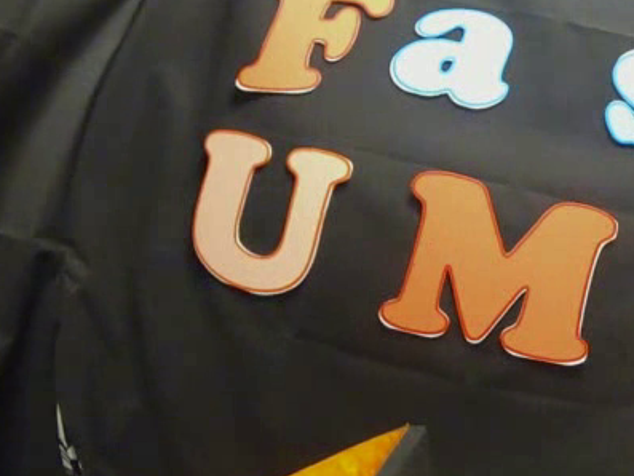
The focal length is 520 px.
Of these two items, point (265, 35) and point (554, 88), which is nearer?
point (554, 88)

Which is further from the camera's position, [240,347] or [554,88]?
[240,347]

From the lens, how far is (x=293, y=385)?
36.97 inches

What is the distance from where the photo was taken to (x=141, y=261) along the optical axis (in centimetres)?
109.1

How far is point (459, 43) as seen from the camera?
3.114 feet

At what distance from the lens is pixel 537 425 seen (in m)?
0.790

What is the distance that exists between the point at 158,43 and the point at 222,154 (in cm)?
36.9

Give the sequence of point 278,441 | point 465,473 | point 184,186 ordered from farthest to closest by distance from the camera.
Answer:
point 184,186
point 278,441
point 465,473

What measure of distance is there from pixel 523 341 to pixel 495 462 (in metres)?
0.260

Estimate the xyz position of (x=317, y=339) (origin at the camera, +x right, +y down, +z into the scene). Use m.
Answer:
(-0.008, 0.203, 0.933)

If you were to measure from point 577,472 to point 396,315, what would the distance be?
454 mm

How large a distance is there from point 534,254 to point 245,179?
56.5cm

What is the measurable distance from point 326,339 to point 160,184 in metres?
0.508

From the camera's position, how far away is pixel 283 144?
100.5cm

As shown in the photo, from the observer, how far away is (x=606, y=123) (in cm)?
82.8

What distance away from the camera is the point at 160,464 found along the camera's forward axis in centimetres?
104.4

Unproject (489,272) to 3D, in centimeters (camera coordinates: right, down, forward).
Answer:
(28.7, 6.7, 84.2)

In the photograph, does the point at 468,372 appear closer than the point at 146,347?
Yes

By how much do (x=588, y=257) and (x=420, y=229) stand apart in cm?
29.6

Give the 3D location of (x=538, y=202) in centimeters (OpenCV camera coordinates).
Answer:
(37.7, -7.1, 83.6)

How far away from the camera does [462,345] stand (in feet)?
2.777

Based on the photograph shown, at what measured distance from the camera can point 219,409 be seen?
39.19 inches

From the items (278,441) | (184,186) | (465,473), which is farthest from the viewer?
(184,186)
